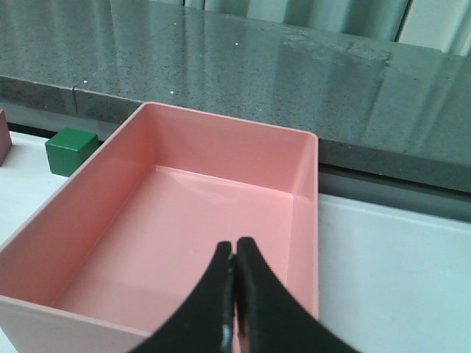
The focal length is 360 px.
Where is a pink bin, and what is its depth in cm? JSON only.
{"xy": [101, 265], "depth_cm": 38.8}
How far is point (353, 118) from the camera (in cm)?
55.9
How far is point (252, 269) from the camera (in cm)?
9.2
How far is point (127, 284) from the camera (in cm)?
37.2
